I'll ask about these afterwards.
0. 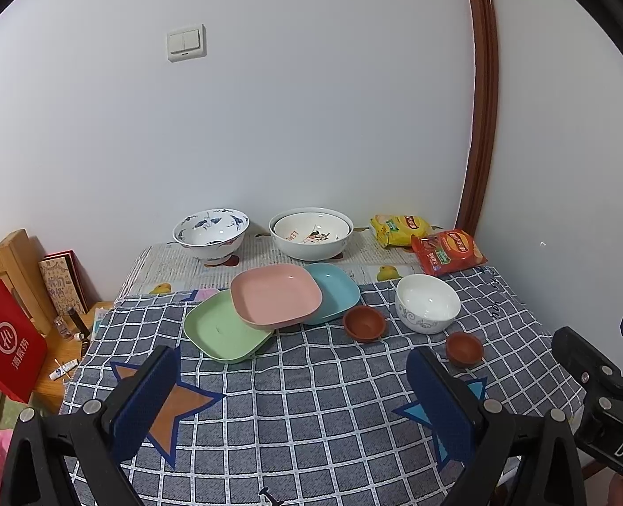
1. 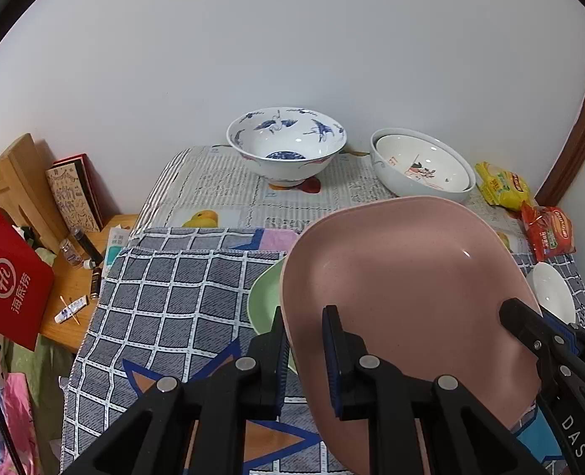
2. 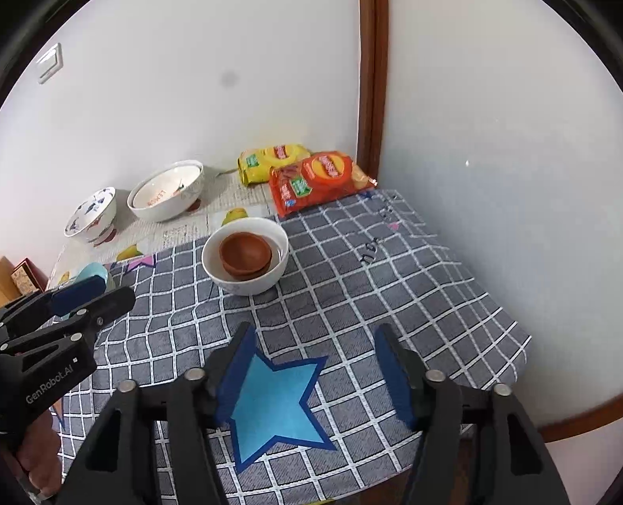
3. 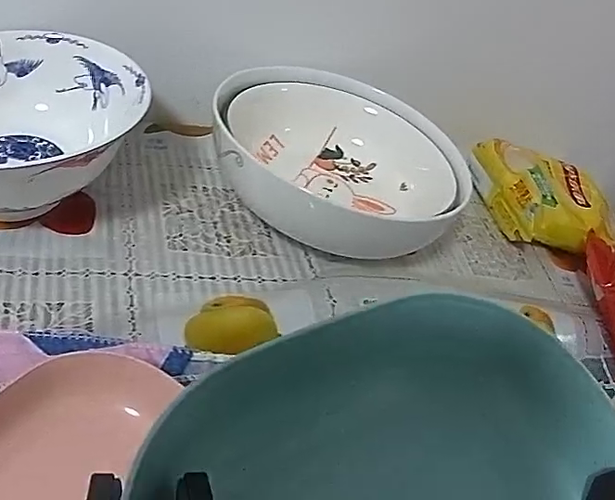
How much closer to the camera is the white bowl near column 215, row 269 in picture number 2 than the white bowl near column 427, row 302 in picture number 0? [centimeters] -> 16.3 centimeters
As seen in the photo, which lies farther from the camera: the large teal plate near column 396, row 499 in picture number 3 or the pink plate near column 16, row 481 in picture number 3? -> The pink plate
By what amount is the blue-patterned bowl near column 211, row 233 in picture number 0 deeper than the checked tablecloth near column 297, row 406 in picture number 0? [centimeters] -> 34.1 centimeters
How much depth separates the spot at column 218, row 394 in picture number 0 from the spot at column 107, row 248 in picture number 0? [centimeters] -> 32.6 centimeters
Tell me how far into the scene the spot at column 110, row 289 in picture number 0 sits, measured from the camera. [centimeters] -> 71.8 centimeters
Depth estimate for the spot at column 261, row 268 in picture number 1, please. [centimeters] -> 29.7 centimeters
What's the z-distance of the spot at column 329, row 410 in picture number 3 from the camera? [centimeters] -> 14.4 centimeters
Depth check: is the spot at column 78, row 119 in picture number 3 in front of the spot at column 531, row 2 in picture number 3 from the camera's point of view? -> Yes
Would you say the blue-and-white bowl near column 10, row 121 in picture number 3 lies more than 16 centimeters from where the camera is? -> Yes
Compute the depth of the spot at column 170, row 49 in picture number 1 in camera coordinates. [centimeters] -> 32.8 centimeters
